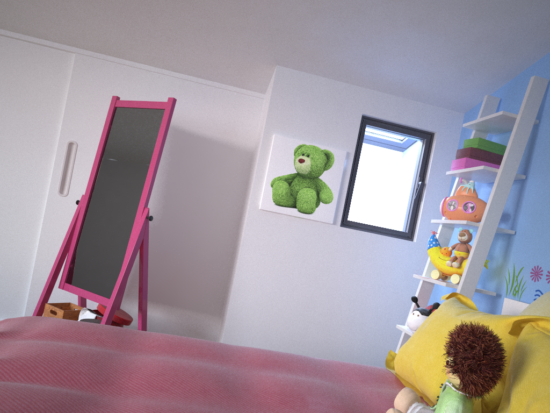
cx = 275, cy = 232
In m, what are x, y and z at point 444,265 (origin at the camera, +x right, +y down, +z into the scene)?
(0.84, 0.16, 2.37)

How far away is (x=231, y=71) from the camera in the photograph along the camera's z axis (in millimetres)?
2900

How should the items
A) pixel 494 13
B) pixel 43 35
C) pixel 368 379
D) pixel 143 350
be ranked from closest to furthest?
pixel 143 350 < pixel 368 379 < pixel 494 13 < pixel 43 35

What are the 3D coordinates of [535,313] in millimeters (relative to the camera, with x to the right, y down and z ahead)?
(876, 273, 1602)

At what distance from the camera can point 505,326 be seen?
4.42ft

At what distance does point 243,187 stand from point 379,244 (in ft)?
3.11

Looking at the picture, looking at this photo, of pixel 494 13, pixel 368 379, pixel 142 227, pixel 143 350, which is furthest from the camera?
pixel 142 227

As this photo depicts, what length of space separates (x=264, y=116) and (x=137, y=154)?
0.79 m

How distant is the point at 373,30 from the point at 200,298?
1880mm

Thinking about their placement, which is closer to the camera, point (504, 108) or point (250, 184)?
point (504, 108)

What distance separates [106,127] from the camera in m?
2.73

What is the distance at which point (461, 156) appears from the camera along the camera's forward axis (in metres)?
2.49

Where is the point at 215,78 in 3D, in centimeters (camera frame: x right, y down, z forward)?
(-38, -97, 301)

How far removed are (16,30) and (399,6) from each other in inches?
86.8

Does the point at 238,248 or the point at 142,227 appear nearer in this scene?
the point at 142,227

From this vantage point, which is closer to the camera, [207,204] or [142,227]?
[142,227]

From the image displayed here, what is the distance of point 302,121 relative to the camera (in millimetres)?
2793

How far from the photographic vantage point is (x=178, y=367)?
4.37 feet

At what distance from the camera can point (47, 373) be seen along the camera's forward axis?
114 cm

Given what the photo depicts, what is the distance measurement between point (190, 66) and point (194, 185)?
725mm

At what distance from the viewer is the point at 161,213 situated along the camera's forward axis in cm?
304

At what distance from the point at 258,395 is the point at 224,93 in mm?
2257

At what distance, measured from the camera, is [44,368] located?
116cm
